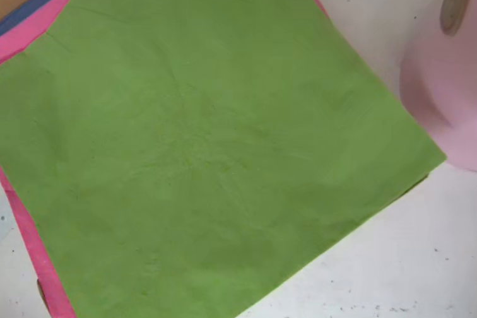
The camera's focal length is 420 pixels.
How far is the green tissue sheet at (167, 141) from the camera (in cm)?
22.8
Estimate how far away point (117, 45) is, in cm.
24.7
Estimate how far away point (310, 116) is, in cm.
22.0
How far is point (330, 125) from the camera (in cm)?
21.5
